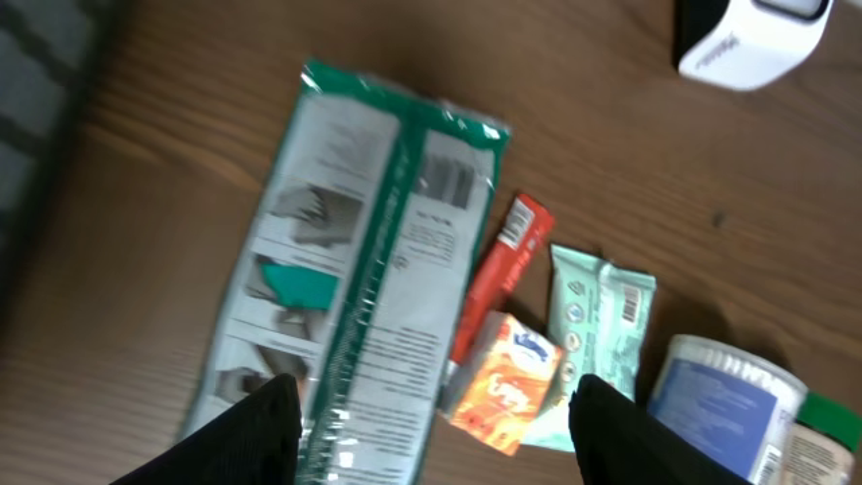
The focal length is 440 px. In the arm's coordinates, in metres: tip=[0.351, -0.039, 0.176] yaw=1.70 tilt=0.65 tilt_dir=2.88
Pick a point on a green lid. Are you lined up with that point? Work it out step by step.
Green lid: pixel (824, 415)
Where the gripper would land if lowered vertically: (352, 339)
Gap right in the image: about 0.302 m
Gap up in the image: about -0.049 m
Image right, in the arm's axes = (cos(yaw), sin(yaw)) = (cos(1.70), sin(1.70)) = (-0.129, 0.992)
Image up, in the arm's axes = (-sin(yaw), cos(yaw)) = (-0.992, -0.129)
Move = gap right * image right + gap up * image up = 0.302 * (-0.129, 0.992) + (-0.049) * (-0.992, -0.129) = (0.010, 0.306) m
New position = tip + move = (0.351, -0.039) + (0.010, 0.306) = (0.361, 0.267) m
Length of the move = sqrt(0.010^2 + 0.306^2) = 0.306 m
Lined up (within 0.02 m)? 0.306 >= 0.02, so no
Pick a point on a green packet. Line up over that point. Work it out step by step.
Green packet: pixel (602, 294)
Where the gripper would land if lowered vertically: (352, 339)
Gap right in the image: about 0.165 m
Gap up in the image: about 0.029 m
Image right, in the arm's axes = (cos(yaw), sin(yaw)) = (cos(1.70), sin(1.70)) = (-0.129, 0.992)
Image up, in the arm's axes = (-sin(yaw), cos(yaw)) = (-0.992, -0.129)
Move = gap right * image right + gap up * image up = 0.165 * (-0.129, 0.992) + 0.029 * (-0.992, -0.129) = (-0.050, 0.160) m
New position = tip + move = (0.351, -0.039) + (-0.050, 0.160) = (0.301, 0.121) m
Length of the move = sqrt((-0.050)^2 + 0.160^2) = 0.168 m
Lined up already (within 0.02 m)? 0.168 >= 0.02, so no
